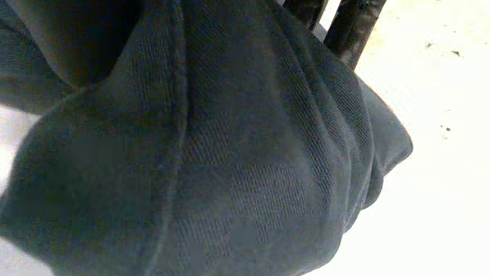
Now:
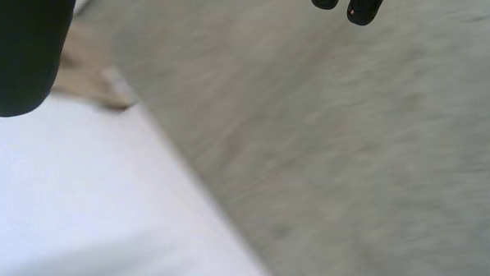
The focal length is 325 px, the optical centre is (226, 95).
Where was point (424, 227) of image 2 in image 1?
out of view
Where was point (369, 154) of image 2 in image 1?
out of view
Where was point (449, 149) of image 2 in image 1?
out of view
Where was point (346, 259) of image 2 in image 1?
out of view
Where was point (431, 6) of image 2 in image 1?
out of view
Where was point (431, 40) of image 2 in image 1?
out of view
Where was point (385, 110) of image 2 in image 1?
out of view
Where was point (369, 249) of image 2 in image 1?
out of view
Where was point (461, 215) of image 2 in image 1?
out of view
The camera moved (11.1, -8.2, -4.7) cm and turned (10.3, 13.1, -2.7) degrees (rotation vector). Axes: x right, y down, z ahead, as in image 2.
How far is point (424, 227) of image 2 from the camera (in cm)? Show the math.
Match in image 1: out of view, so can't triangulate
Depth by eye ≈ 50.5 cm
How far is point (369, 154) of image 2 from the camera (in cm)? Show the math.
Match in image 1: out of view, so can't triangulate
Depth by eye ≈ 55.9 cm
